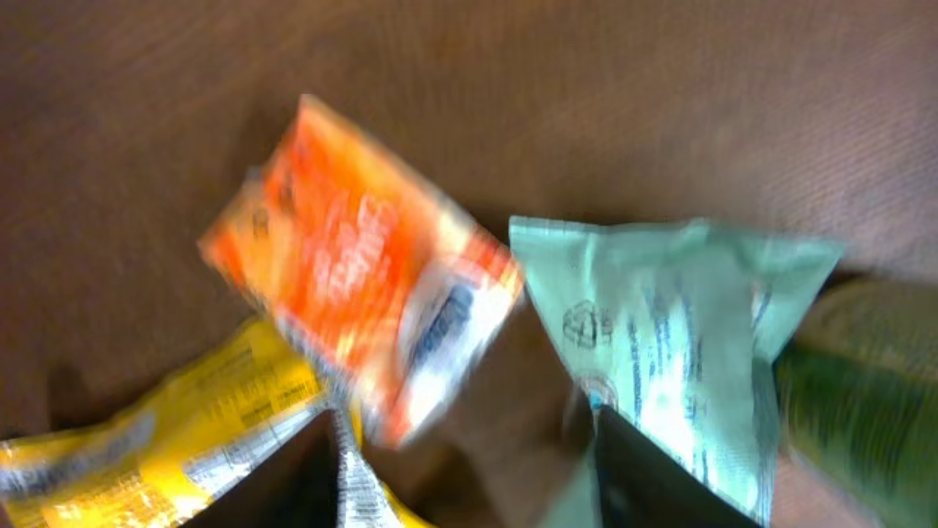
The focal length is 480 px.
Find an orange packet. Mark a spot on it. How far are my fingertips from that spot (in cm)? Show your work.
Where the fingertips would meet: at (466, 433), depth ≈ 9.5 cm
Orange packet: at (386, 280), depth ≈ 12.1 cm
Ahead = object depth − fingertip depth = 12.1 − 9.5 = 2.6 cm
Right of the fingertips ≈ -2.1 cm
Down from the fingertips ≈ -3.0 cm
Straight-line distance = √(ahead² + right² + down²) = √(2.6² + (-2.1)² + (-3.0)²) = 4.5 cm
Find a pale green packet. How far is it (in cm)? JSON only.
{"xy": [671, 302], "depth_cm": 10.7}
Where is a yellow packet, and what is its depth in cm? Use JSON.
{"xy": [132, 471], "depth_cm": 13.5}
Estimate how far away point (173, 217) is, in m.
0.149
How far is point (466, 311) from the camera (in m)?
0.119
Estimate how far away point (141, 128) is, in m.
0.147
